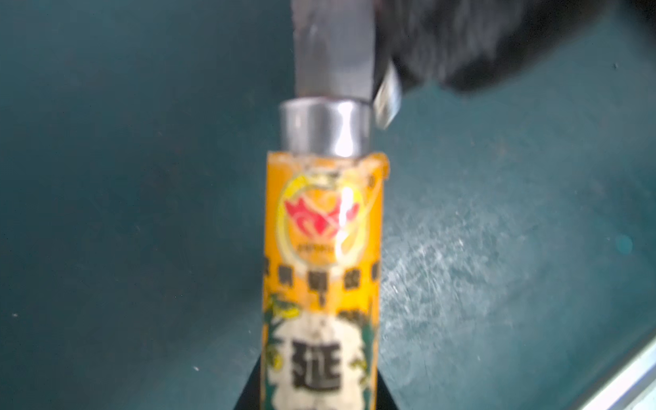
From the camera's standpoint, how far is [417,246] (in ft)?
0.532

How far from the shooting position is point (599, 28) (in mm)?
179

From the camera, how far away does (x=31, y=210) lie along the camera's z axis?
13.8cm

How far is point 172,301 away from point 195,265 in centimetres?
2.3

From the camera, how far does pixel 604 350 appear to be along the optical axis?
6.84 inches

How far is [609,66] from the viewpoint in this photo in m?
0.179

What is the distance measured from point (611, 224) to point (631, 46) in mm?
109

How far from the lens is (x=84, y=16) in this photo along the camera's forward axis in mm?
142

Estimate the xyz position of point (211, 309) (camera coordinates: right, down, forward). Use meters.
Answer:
(-0.066, 0.055, 0.148)

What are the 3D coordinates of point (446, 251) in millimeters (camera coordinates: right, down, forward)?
(71, 26, 164)

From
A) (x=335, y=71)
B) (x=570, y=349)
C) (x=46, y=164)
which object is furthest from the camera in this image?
(x=570, y=349)

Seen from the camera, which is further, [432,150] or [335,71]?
[432,150]

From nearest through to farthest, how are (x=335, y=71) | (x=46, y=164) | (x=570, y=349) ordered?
(x=335, y=71) → (x=46, y=164) → (x=570, y=349)

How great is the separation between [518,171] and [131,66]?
237 millimetres

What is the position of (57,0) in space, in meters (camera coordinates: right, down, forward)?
(-0.152, -0.107, 0.141)

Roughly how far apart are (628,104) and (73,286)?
350mm

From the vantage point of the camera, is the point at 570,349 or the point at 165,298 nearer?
the point at 165,298

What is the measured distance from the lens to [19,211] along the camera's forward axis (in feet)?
0.450

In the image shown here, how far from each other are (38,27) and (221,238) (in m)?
0.150

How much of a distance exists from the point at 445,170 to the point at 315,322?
0.472 feet

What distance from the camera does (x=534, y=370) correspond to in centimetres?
16.9

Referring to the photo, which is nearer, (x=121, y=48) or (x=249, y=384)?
(x=249, y=384)

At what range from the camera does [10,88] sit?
13.7cm
